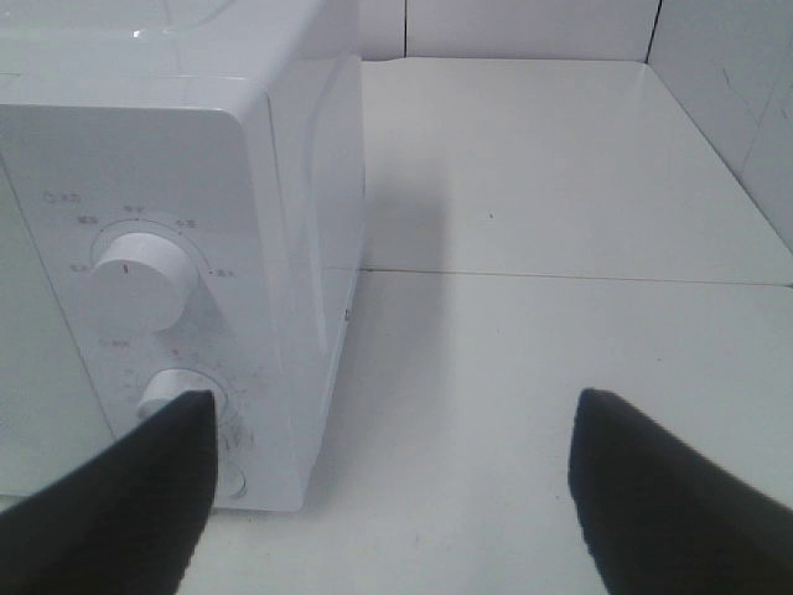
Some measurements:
Check: the round button at pixel x=144, y=278 lies to the left of the end effector? Answer yes or no. -> Yes.
How far to go forward till I'm level with the round button at pixel x=144, y=278 in mm? -> About 121 millimetres along the axis.
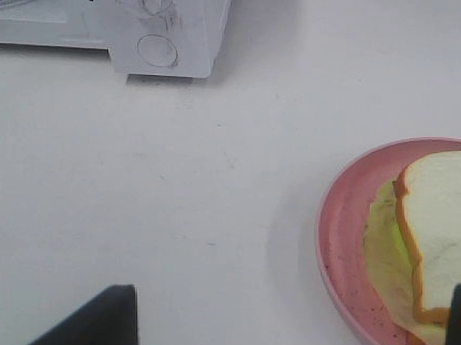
Check: the plate at pixel x=348, y=198 lies to the left of the end effector? Answer yes or no. -> No.
How far to go forward till I'm level with the flush round button at pixel x=158, y=49 in mm? -> About 406 millimetres along the axis.
